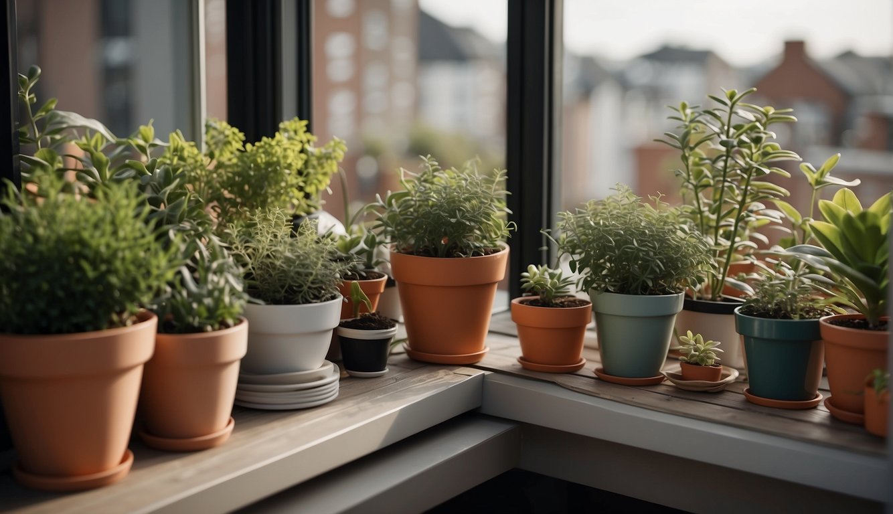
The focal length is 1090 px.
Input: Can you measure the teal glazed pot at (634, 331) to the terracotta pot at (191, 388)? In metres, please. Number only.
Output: 0.60
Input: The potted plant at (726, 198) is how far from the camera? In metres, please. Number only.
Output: 1.64
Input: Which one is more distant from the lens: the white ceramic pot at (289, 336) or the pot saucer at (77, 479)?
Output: white ceramic pot
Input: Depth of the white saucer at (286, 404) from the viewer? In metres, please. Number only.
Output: 1.41
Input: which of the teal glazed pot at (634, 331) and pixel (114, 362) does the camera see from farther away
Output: teal glazed pot at (634, 331)
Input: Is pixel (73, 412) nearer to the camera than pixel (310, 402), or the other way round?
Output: pixel (73, 412)
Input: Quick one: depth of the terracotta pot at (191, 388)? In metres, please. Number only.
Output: 1.27
